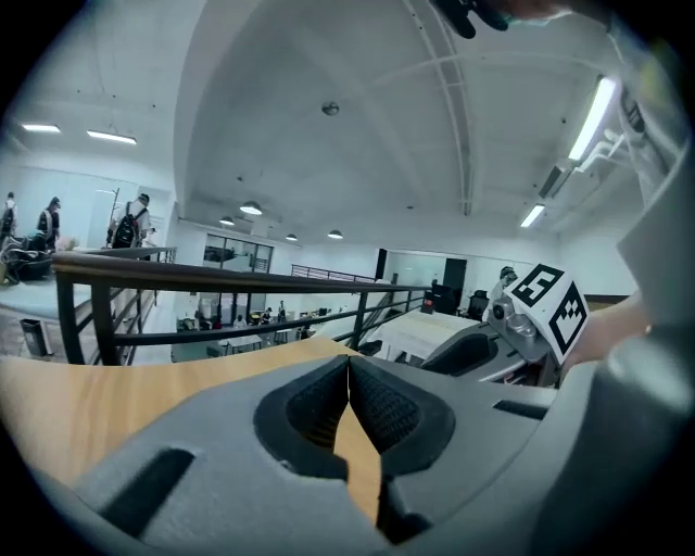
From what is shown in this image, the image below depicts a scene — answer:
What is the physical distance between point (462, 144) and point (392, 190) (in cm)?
215.0

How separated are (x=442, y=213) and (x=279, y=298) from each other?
762.9cm

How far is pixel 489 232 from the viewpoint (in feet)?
13.20

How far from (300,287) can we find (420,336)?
81.8 centimetres

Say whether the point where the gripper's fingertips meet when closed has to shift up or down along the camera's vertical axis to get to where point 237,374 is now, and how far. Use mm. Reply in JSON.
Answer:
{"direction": "down", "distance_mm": 225}

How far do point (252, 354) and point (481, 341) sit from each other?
61.4cm

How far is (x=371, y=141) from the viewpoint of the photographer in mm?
2484

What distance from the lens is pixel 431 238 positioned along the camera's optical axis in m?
4.91

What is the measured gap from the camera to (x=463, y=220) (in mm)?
4402

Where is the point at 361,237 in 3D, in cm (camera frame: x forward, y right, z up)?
(586.9, 51.9, 137.1)

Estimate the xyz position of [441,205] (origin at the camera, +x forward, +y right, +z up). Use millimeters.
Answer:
(4269, 2812, 2055)

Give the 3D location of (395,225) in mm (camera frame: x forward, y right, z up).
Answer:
(5330, 1669, 1688)

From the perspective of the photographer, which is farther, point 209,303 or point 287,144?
point 209,303

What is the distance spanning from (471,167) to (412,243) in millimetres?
3003

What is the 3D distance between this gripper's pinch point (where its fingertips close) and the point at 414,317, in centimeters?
157.4

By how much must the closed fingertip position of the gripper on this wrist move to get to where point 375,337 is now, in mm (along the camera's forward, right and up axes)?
(1017, 196, -398)

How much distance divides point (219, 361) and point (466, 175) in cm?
440.0

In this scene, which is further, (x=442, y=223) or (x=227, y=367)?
(x=442, y=223)

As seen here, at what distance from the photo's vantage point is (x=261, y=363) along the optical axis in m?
0.45

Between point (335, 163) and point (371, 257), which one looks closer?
point (335, 163)

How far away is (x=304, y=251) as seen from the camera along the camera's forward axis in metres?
6.92

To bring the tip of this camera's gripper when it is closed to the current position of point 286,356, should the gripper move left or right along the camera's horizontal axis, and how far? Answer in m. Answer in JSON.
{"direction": "left", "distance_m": 0.222}

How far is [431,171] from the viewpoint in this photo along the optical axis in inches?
117.14

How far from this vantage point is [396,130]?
2148 millimetres

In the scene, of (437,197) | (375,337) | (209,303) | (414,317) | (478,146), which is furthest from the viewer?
(209,303)

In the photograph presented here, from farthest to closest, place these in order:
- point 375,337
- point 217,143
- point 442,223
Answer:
point 442,223
point 217,143
point 375,337

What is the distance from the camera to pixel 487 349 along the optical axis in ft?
0.50
